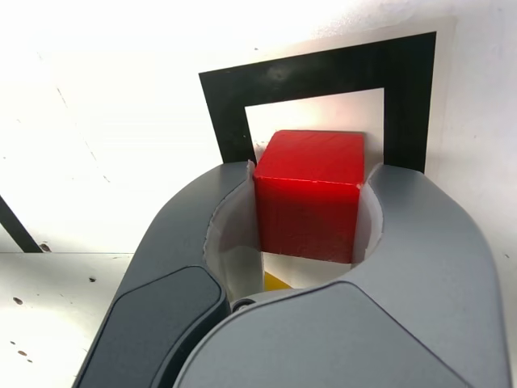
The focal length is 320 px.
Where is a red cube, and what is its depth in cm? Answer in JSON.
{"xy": [311, 190], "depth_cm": 11.6}
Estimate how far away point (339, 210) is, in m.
0.116
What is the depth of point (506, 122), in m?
0.129
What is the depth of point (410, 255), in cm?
7.1
